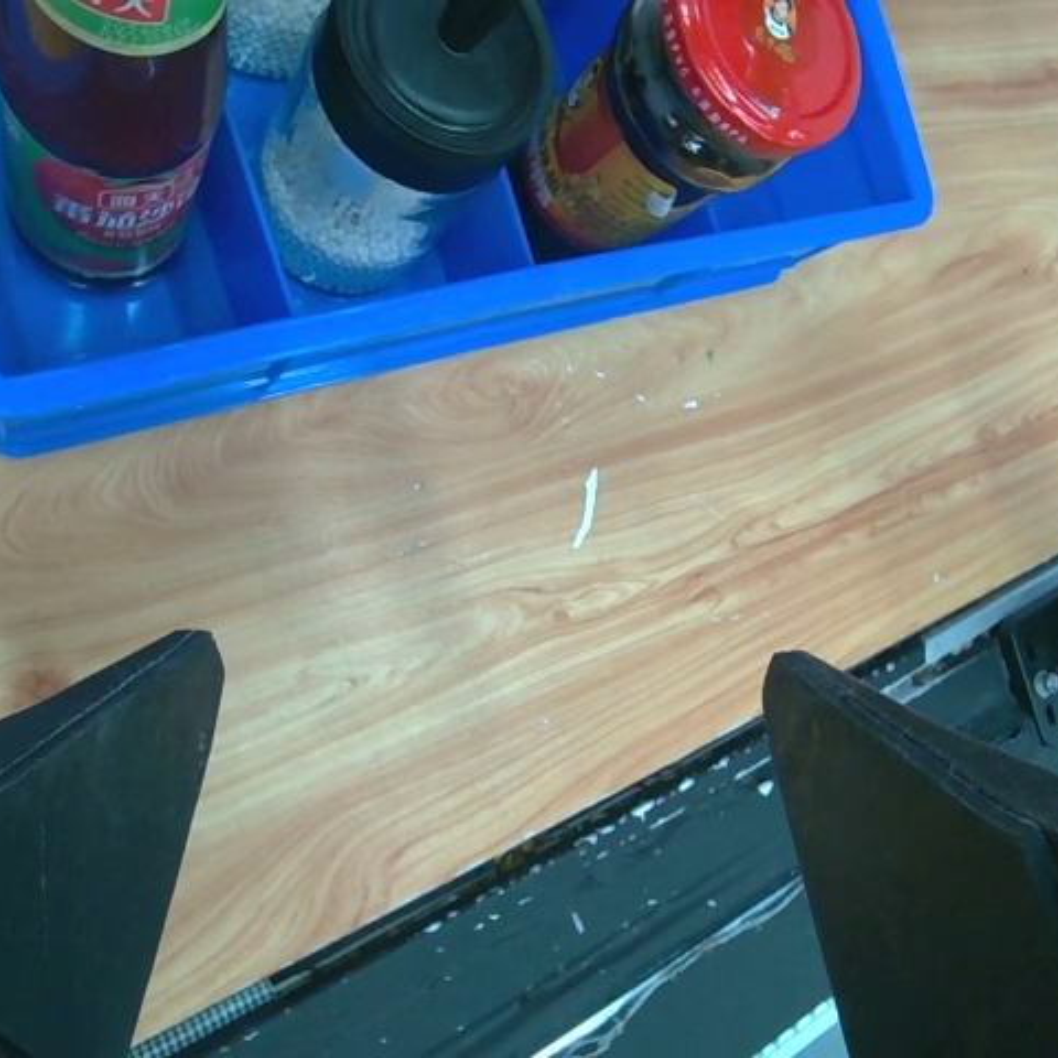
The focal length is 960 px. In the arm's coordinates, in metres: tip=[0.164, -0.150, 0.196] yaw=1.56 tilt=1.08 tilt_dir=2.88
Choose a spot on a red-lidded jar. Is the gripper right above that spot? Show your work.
Red-lidded jar: pixel (724, 82)
Where the gripper would land: (247, 663)
Gap right in the image: about 0.086 m
Gap up in the image: about 0.152 m
Image right, in the arm's axes = (cos(yaw), sin(yaw)) = (cos(1.56), sin(1.56)) = (0.011, 1.000)
Image up, in the arm's axes = (-sin(yaw), cos(yaw)) = (-1.000, 0.011)
Move = gap right * image right + gap up * image up = 0.086 * (0.011, 1.000) + 0.152 * (-1.000, 0.011) = (-0.151, 0.088) m
New position = tip + move = (0.164, -0.150) + (-0.151, 0.088) = (0.013, -0.062) m
Distance to move = sqrt((-0.151)^2 + 0.088^2) = 0.175 m
Lined up (within 0.02 m)? 0.175 >= 0.02, so no
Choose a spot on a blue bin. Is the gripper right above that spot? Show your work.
Blue bin: pixel (276, 351)
Where the gripper would land: (247, 663)
Gap right in the image: about -0.014 m, after correcting for the viewing angle (in raw pixels, the point is right of the landing spot)
Gap up in the image: about 0.079 m
Image right, in the arm's axes = (cos(yaw), sin(yaw)) = (cos(1.56), sin(1.56)) = (0.011, 1.000)
Image up, in the arm's axes = (-sin(yaw), cos(yaw)) = (-1.000, 0.011)
Move = gap right * image right + gap up * image up = -0.014 * (0.011, 1.000) + 0.079 * (-1.000, 0.011) = (-0.079, -0.013) m
New position = tip + move = (0.164, -0.150) + (-0.079, -0.013) = (0.085, -0.163) m
Distance to move = sqrt((-0.079)^2 + (-0.013)^2) = 0.080 m
Lined up (within 0.02 m)? 0.080 >= 0.02, so no
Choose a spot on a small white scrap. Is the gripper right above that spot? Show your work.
Small white scrap: pixel (587, 519)
Where the gripper would land: (247, 663)
Gap right in the image: about 0.132 m
Gap up in the image: about 0.061 m
Image right, in the arm's axes = (cos(yaw), sin(yaw)) = (cos(1.56), sin(1.56)) = (0.011, 1.000)
Image up, in the arm's axes = (-sin(yaw), cos(yaw)) = (-1.000, 0.011)
Move = gap right * image right + gap up * image up = 0.132 * (0.011, 1.000) + 0.061 * (-1.000, 0.011) = (-0.060, 0.133) m
New position = tip + move = (0.164, -0.150) + (-0.060, 0.133) = (0.104, -0.017) m
Distance to move = sqrt((-0.060)^2 + 0.133^2) = 0.146 m
Lined up (within 0.02 m)? 0.146 >= 0.02, so no
